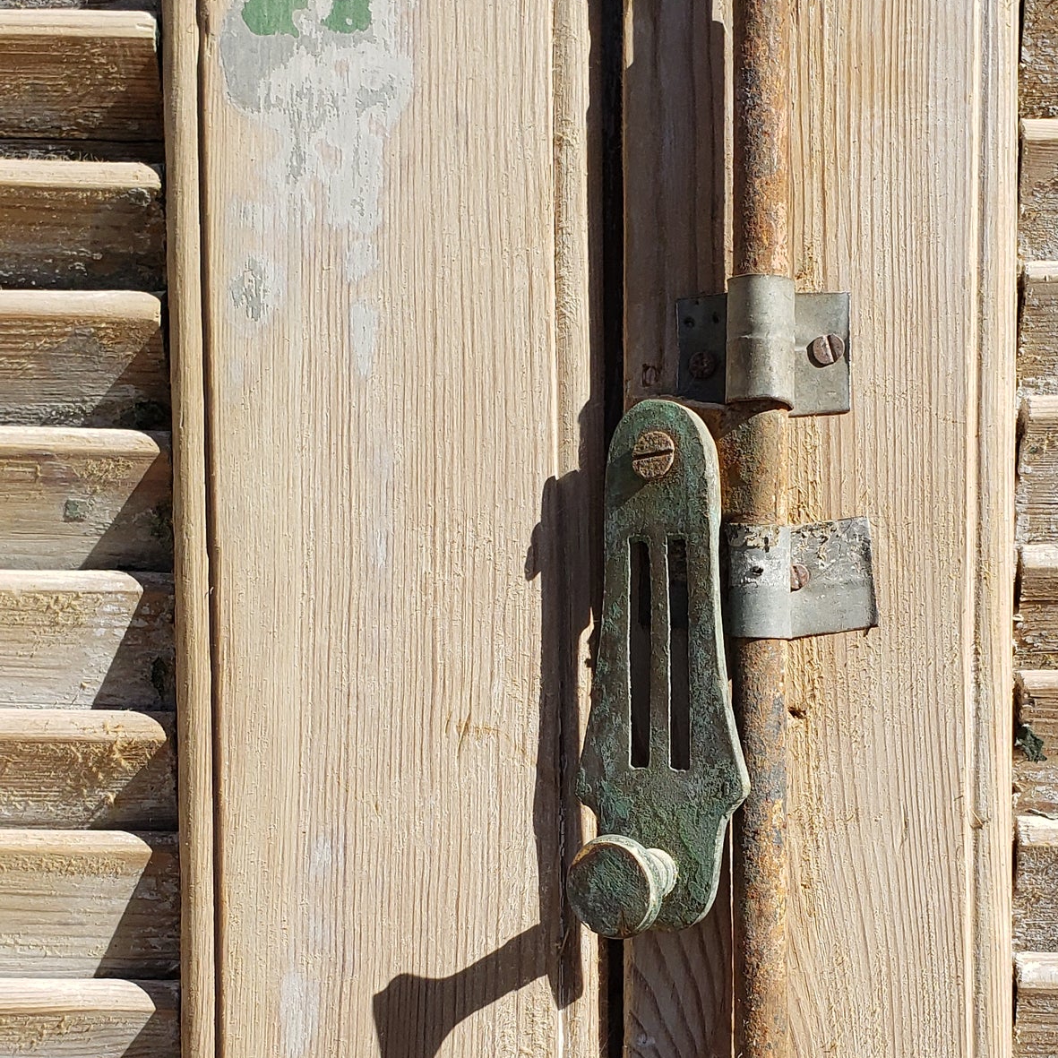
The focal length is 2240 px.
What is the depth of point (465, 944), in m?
0.590
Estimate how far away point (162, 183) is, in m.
0.603
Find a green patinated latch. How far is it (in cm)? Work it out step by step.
Location: (656, 688)
Endpoints: (650, 922), (666, 399)
Apparent span = √((666 − 650)² + (922 − 399)²) = 523 px
True span ≈ 13.1 cm
Depth = focal length × true span / apparent span = 2240 × 13.1 / 523 = 56.1 cm
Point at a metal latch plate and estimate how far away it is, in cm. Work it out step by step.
Location: (808, 371)
Endpoints: (680, 349), (847, 357)
Apparent span = √((847 − 680)² + (357 − 349)²) = 167 px
True span ≈ 4.4 cm
Depth = focal length × true span / apparent span = 2240 × 4.4 / 167 = 59.0 cm
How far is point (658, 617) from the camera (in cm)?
56.1
